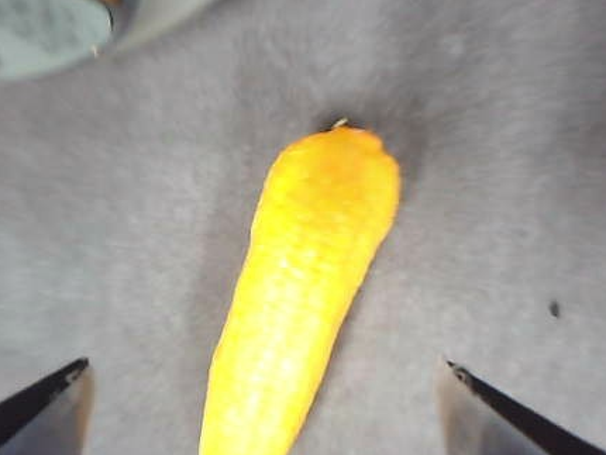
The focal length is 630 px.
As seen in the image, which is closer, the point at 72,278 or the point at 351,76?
the point at 351,76

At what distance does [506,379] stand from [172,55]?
0.576 feet

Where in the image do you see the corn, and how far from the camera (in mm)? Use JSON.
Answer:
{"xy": [298, 297], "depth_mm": 209}

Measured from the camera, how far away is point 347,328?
9.42 inches

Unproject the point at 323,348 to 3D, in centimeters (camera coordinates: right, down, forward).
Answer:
(0.7, 4.2, 21.8)

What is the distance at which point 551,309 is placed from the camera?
22.1 cm

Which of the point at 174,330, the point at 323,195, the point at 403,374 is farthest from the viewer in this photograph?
the point at 174,330

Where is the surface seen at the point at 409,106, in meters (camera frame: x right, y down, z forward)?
(0.038, -0.043, 0.232)

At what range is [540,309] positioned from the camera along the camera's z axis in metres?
0.22

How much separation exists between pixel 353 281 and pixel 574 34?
10.9 cm

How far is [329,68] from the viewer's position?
239mm

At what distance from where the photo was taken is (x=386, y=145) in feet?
0.77

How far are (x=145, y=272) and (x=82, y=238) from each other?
32mm

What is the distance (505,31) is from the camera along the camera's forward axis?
0.734 feet

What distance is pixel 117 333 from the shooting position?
260mm

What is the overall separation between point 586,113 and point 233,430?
160 mm

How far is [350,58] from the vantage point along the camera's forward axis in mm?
237

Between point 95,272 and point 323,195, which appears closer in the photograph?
point 323,195
